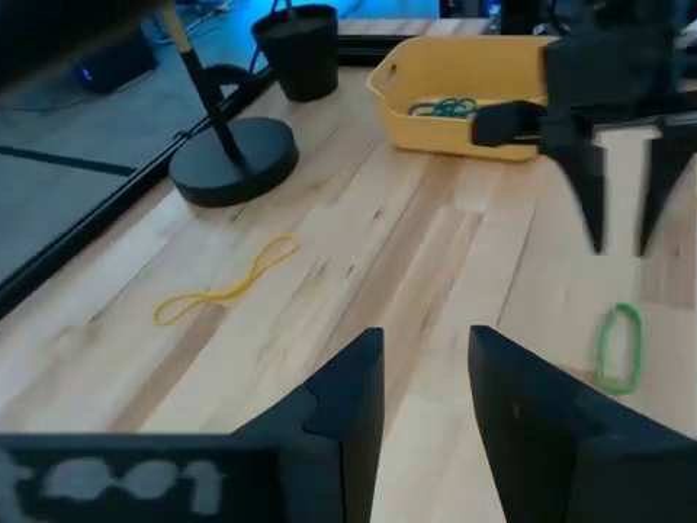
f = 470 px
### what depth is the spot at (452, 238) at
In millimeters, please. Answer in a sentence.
From where the picture was taken, the spot at (452, 238) is about 431 mm away.

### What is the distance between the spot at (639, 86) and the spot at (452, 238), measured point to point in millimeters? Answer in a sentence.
The estimated distance from the spot at (452, 238) to the spot at (639, 86) is 222 mm.

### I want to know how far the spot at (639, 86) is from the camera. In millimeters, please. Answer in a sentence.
The z-distance from the camera to the spot at (639, 86) is 226 mm.

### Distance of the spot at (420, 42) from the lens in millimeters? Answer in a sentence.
Looking through the camera, the spot at (420, 42) is about 577 mm away.

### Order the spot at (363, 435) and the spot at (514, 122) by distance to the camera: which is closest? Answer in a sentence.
Of the spot at (363, 435) and the spot at (514, 122), the camera is closer to the spot at (363, 435).

